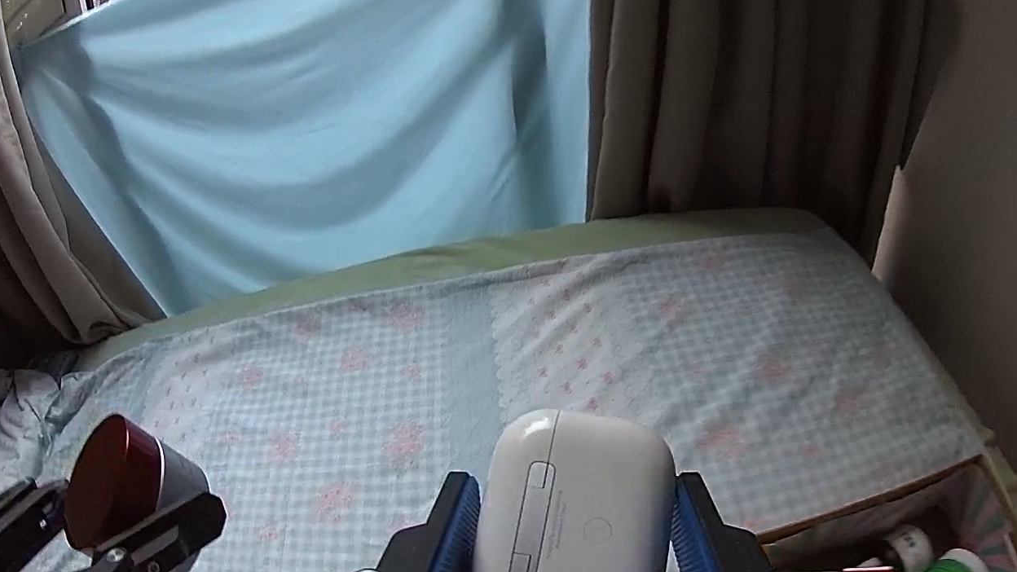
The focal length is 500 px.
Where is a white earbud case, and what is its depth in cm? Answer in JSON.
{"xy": [571, 544], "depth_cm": 10.0}
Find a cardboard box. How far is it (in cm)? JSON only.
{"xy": [970, 493], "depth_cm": 36.7}
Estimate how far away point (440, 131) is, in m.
0.850
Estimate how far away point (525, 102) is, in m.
0.844
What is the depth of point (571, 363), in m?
0.602
